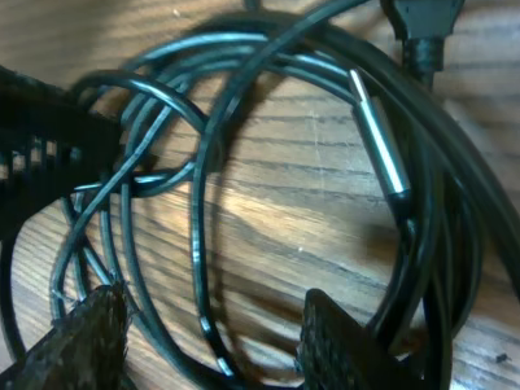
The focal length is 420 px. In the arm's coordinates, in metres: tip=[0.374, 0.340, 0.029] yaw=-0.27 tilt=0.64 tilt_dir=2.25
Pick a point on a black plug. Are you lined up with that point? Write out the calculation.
Black plug: at (424, 11)
Spot straight below the gripper: (281, 263)
Offset right in the image ≈ 0.038 m
Offset up in the image ≈ 0.066 m
Image right, in the arm's axes = (cos(yaw), sin(yaw)) = (cos(-0.27), sin(-0.27)) = (0.964, -0.267)
Image up, in the arm's axes = (-sin(yaw), cos(yaw)) = (0.267, 0.964)
Move = offset right × image right + offset up × image up = 0.038 × (0.964, -0.267) + 0.066 × (0.267, 0.964) = (0.054, 0.053) m
New position = tip + move = (0.374, 0.340) + (0.054, 0.053) = (0.428, 0.393) m
Distance to move = √(0.054² + 0.053²) = 0.076 m
Lined up (within 0.02 m)? 0.076 ≥ 0.02, so no
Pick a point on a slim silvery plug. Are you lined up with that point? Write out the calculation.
Slim silvery plug: at (376, 130)
Spot straight below the gripper: (281, 263)
Offset right in the image ≈ 0.028 m
Offset up in the image ≈ 0.041 m
Image right, in the arm's axes = (cos(yaw), sin(yaw)) = (cos(-0.27), sin(-0.27)) = (0.964, -0.267)
Image up, in the arm's axes = (-sin(yaw), cos(yaw)) = (0.267, 0.964)
Move = offset right × image right + offset up × image up = 0.028 × (0.964, -0.267) + 0.041 × (0.267, 0.964) = (0.038, 0.032) m
New position = tip + move = (0.374, 0.340) + (0.038, 0.032) = (0.412, 0.372) m
Distance to move = √(0.038² + 0.032²) = 0.050 m
Lined up (within 0.02 m)? 0.050 ≥ 0.02, so no
